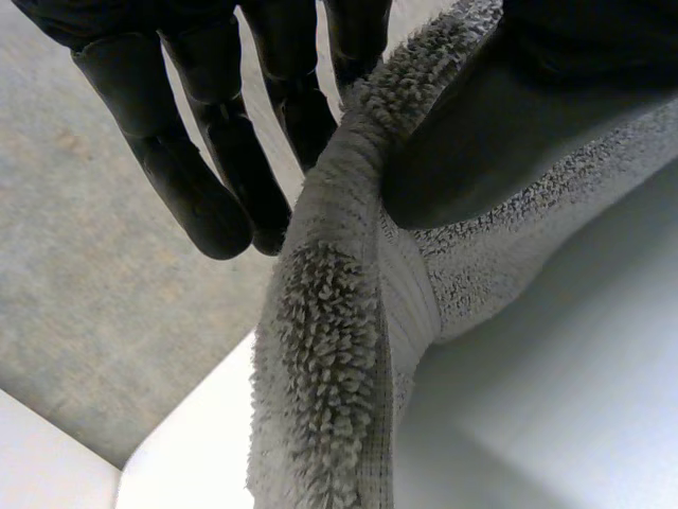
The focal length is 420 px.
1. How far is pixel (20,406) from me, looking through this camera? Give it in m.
0.600 meters
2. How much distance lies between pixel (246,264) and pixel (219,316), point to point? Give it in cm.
10.0 centimeters
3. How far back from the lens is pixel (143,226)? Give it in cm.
65.7 centimeters
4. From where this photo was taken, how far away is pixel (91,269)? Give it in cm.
63.5 centimeters
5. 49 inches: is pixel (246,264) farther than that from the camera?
no
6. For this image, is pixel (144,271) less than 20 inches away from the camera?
no
